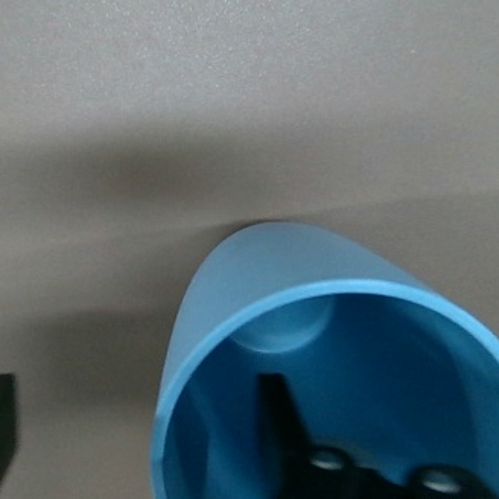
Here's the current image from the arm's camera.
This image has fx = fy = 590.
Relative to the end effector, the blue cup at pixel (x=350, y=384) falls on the right.
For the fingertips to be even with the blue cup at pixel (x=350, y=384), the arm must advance 0.03 m.
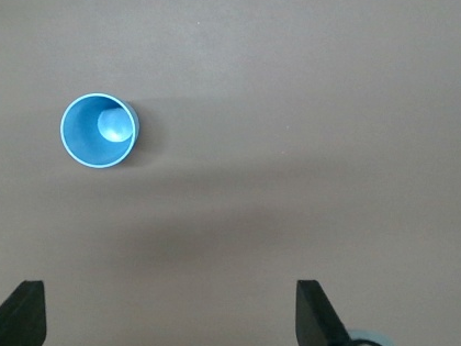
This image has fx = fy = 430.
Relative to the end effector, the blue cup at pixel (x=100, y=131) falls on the left.
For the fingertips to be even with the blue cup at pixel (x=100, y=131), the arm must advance 0.39 m.
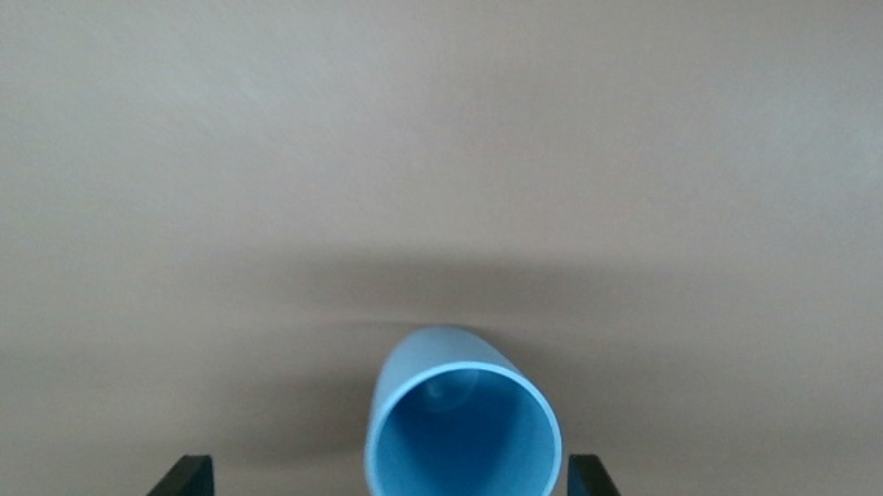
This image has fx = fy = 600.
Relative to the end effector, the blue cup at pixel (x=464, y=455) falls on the right.
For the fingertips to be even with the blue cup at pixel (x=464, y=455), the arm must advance 0.13 m.
